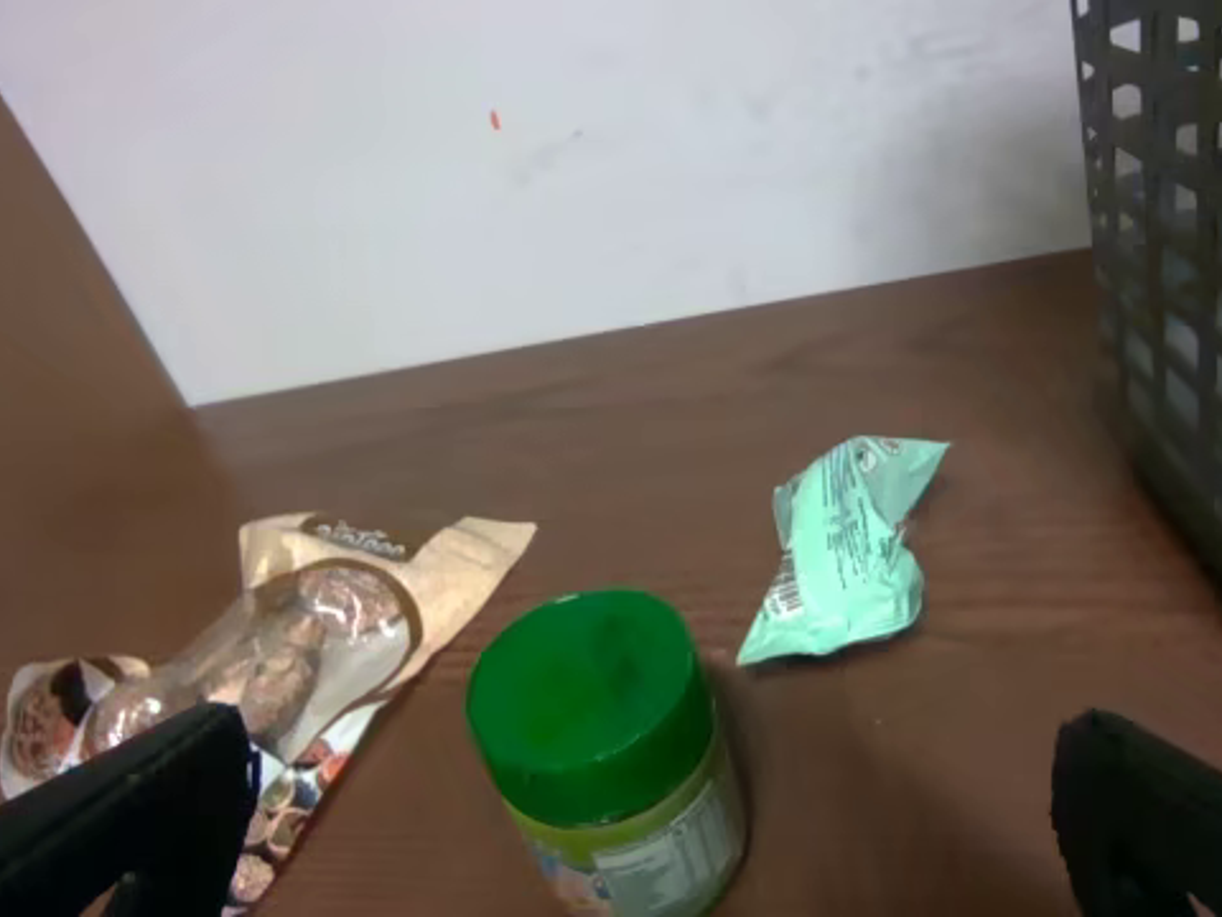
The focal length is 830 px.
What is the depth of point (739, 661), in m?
0.30
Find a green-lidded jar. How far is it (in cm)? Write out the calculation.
Location: (596, 727)
Endpoints: (507, 802), (719, 721)
Size in pixels = sqrt((719 - 507)^2 + (802 - 721)^2) = 227 px
True size: about 6.1 cm
Depth = focal length * true size / size in pixels = 830 * 6.1 / 227 = 22.3 cm
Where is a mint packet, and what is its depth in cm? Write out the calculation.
Location: (843, 589)
Endpoints: (782, 544), (918, 565)
Size in pixels = sqrt((918 - 782)^2 + (565 - 544)^2) = 138 px
True size: about 4.9 cm
Depth = focal length * true size / size in pixels = 830 * 4.9 / 138 = 29.5 cm
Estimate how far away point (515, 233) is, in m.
0.61
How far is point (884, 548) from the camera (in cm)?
29.5
